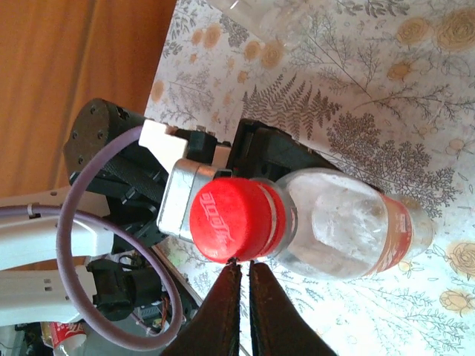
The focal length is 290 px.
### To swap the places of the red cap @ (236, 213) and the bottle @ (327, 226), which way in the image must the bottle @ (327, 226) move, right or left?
left

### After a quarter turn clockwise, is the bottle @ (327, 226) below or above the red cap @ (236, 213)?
below

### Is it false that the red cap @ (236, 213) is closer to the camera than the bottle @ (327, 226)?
no

